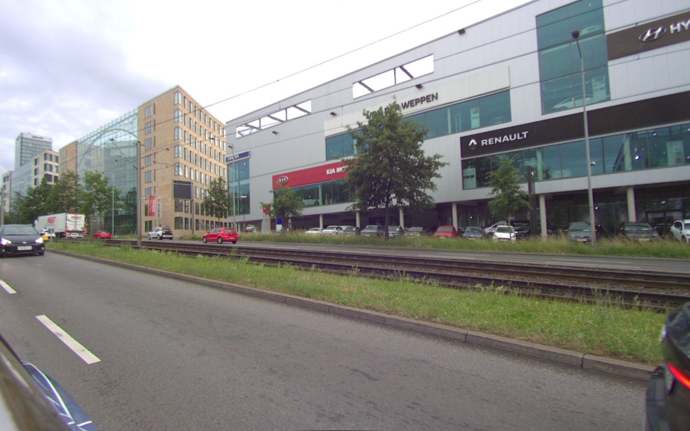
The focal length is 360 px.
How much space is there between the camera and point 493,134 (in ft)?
109

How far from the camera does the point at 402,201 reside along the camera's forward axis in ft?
109

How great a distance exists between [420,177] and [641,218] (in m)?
23.5

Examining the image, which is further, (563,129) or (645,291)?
(563,129)

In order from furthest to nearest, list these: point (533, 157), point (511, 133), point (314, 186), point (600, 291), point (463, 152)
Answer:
point (533, 157) > point (314, 186) > point (463, 152) > point (511, 133) > point (600, 291)

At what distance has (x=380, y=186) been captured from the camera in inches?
1173

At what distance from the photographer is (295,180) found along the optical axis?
1956 inches

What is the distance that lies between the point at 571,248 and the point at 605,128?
1346cm

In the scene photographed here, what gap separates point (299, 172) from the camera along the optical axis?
1937 inches

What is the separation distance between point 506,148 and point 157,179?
6714 cm

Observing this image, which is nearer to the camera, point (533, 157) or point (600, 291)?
point (600, 291)

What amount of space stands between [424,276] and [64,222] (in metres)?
64.5

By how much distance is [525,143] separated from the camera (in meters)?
31.5

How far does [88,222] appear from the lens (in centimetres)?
5713

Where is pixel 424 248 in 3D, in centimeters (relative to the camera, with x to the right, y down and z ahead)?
(622, 245, 2618)

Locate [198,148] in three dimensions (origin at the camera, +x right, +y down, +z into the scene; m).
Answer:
(-31.04, -14.09, 78.93)

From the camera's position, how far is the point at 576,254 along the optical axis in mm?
20067

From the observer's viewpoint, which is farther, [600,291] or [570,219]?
[570,219]

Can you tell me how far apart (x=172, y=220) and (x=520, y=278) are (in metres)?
70.5

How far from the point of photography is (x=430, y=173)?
2810 cm

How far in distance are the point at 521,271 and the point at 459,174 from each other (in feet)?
82.3

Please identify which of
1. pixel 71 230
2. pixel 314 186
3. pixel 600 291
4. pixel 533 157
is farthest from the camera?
pixel 533 157

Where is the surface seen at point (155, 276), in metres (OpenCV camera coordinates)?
(-5.19, 1.70, 10.10)
